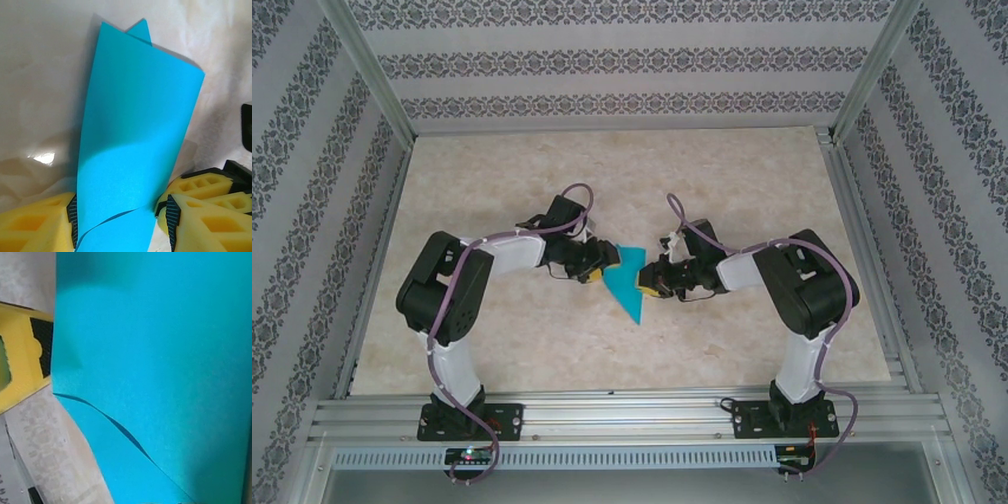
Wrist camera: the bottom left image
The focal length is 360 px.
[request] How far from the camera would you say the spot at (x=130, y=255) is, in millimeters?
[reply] The distance from the camera to the spot at (x=130, y=255) is 88 mm.
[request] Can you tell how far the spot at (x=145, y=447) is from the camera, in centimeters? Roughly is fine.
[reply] The spot at (x=145, y=447) has a depth from the camera of 11 cm.
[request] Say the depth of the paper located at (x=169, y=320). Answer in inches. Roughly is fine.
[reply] The distance from the camera to the paper located at (x=169, y=320) is 3 in.
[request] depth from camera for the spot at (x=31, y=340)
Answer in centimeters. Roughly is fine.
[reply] The distance between the lens and the spot at (x=31, y=340) is 14 cm.
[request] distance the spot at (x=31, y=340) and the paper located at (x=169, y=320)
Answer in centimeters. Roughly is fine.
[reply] The segment joining the spot at (x=31, y=340) and the paper located at (x=169, y=320) has a length of 8 cm.
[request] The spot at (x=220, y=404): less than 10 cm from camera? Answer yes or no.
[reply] Yes
